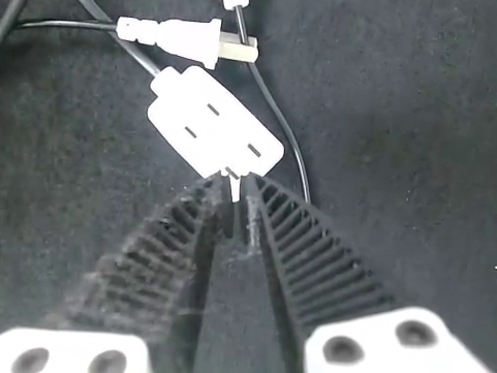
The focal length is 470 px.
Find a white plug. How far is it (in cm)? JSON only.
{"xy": [212, 130], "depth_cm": 17.4}
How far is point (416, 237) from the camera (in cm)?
20.4
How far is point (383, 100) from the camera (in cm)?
20.2
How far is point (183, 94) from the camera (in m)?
0.178
